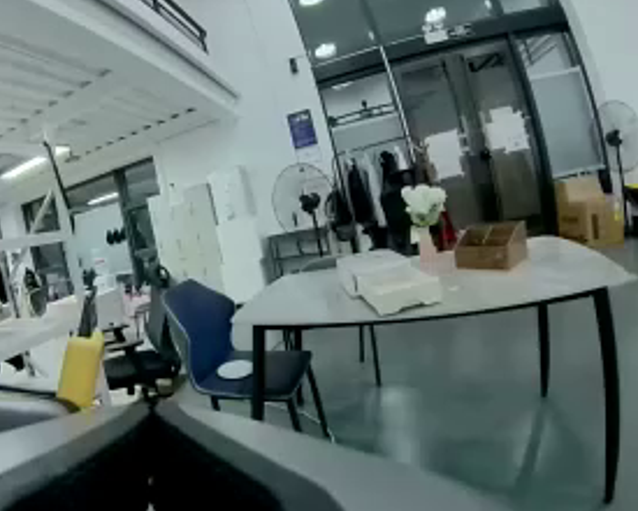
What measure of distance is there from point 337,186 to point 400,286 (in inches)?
139.23

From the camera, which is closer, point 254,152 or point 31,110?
point 31,110

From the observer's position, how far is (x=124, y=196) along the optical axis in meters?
4.68

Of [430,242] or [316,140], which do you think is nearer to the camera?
[430,242]

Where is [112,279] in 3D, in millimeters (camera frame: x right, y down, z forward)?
(-3078, 421, 4704)

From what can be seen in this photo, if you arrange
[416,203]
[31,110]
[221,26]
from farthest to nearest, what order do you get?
[221,26]
[31,110]
[416,203]

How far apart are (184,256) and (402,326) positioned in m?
2.81

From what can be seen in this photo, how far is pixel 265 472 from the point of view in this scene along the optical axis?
68 mm

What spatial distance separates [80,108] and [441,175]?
421.1cm

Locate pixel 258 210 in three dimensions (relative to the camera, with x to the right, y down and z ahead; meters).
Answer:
(-0.742, -0.577, 4.477)

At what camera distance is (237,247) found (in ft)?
13.92

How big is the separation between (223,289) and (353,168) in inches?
84.12

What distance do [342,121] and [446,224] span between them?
179.4cm

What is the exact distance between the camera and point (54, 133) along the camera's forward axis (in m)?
3.23

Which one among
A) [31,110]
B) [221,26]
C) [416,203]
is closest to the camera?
[416,203]

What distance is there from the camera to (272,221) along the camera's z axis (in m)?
4.48

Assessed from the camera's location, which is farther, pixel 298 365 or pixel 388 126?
pixel 388 126

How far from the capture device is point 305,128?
4.37 metres

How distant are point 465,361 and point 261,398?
1.43 meters

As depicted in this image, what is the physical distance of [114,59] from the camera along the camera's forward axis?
207.6 cm

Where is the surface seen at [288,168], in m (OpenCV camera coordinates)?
(-0.316, -1.007, 4.106)

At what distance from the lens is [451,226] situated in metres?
4.07

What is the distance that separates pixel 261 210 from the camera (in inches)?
176.07
